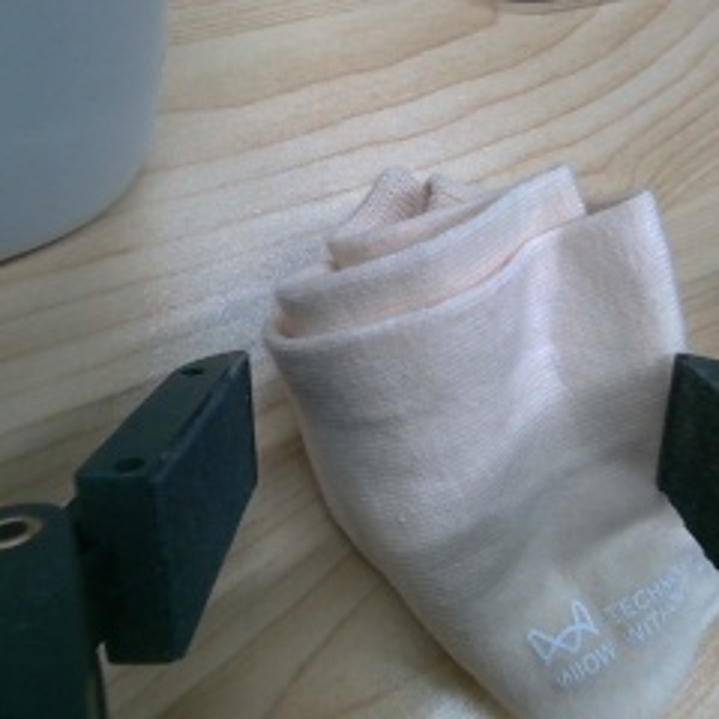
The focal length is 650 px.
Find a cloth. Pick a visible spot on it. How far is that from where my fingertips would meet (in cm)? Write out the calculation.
Where the fingertips would meet: at (451, 403), depth ≈ 11.4 cm
Cloth: at (477, 337), depth ≈ 8.6 cm
Forward = object depth - fingertip depth = 8.6 - 11.4 = -2.8 cm
Right of the fingertips ≈ 0.1 cm
Down from the fingertips ≈ -1.1 cm
Distance = sqrt(forward^2 + right^2 + down^2) = sqrt((-2.8)^2 + 0.1^2 + (-1.1)^2) = 3.0 cm
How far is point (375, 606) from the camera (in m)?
0.114
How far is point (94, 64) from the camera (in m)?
0.086
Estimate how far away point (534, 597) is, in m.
0.091
